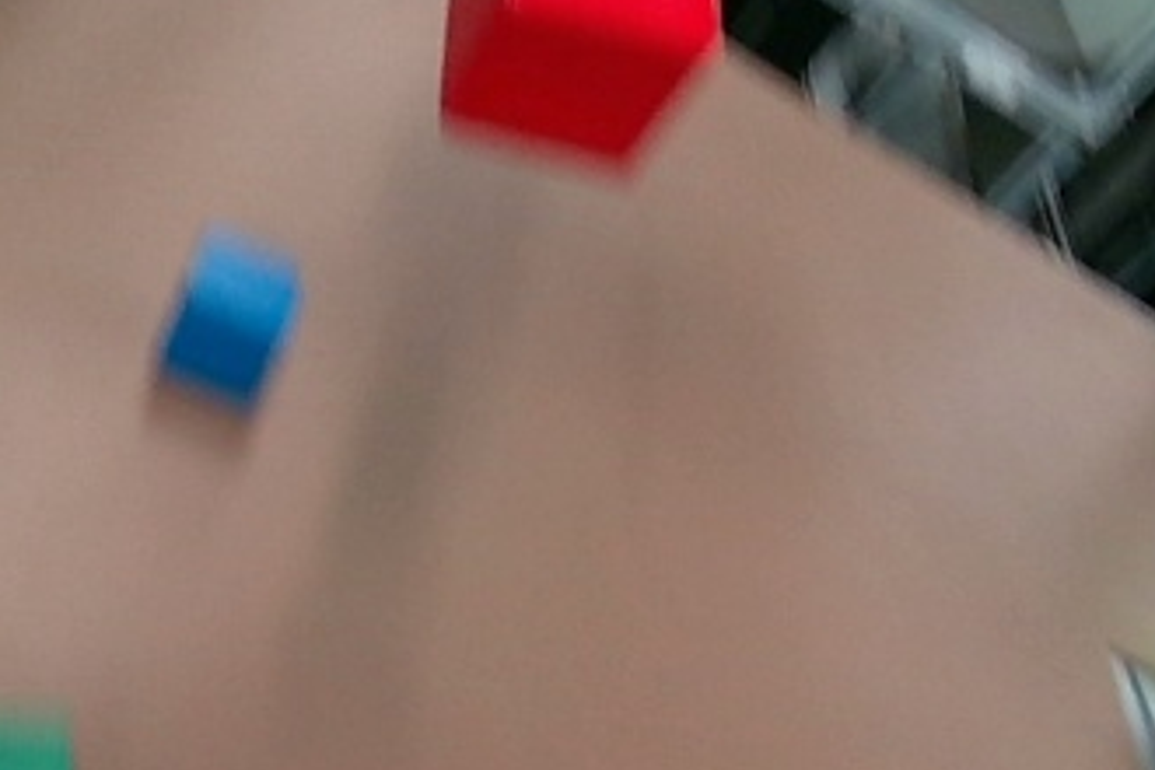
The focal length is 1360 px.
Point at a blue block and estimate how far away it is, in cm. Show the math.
Position in the image: (239, 295)
Edge pixels: (202, 387), (262, 248)
Apparent span = √((262 − 202)² + (387 − 248)²) = 151 px
Actual span ≈ 6.8 cm
Distance from the camera = focal length × actual span ÷ apparent span = 1360 × 6.8 ÷ 151 = 61.2 cm
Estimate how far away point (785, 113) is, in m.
1.249
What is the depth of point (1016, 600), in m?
0.872
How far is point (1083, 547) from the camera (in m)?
0.963
